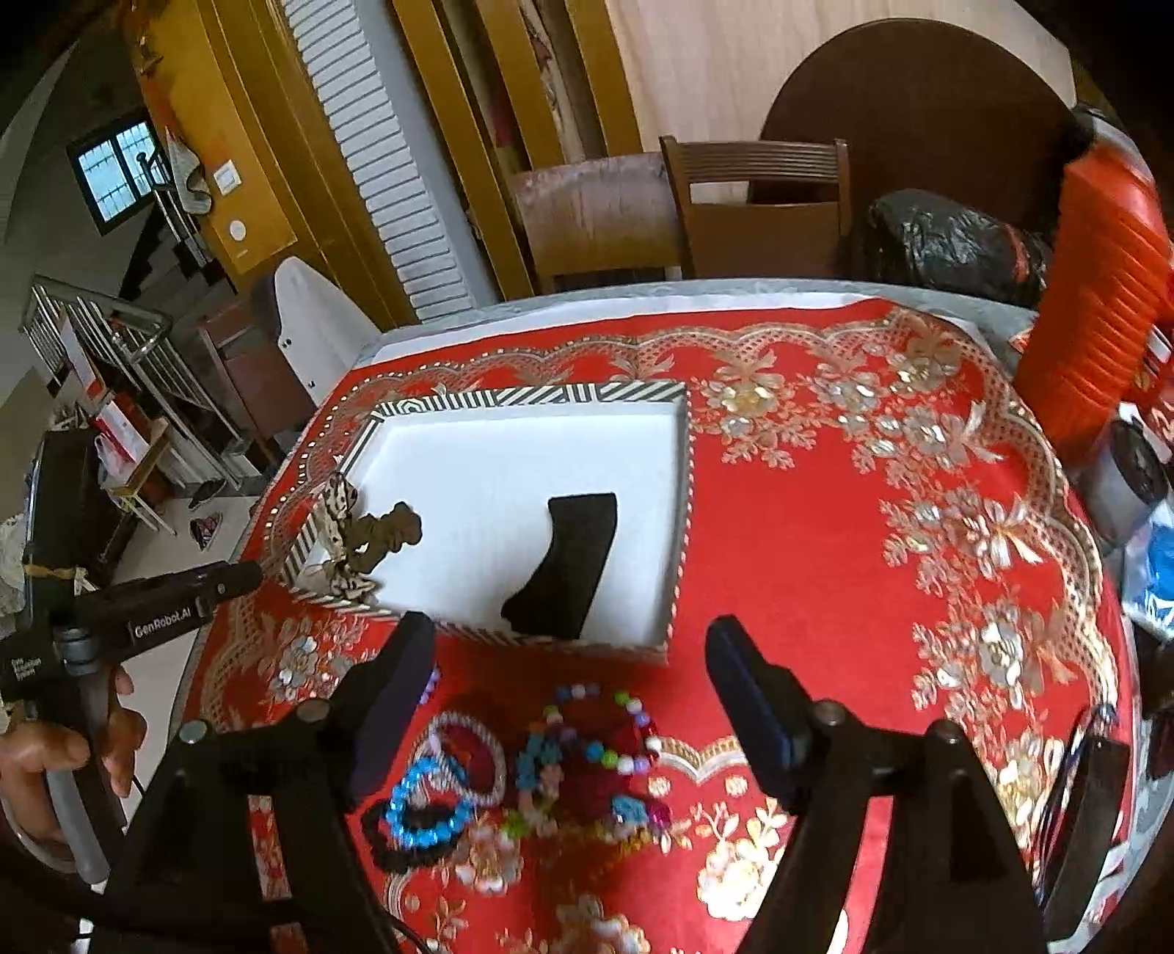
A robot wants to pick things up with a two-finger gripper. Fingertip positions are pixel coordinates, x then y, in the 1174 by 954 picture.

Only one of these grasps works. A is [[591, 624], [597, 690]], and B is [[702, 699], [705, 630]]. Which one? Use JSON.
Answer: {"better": "A", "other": "misses"}

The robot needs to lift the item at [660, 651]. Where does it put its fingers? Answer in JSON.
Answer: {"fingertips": [[544, 671], [550, 631]]}

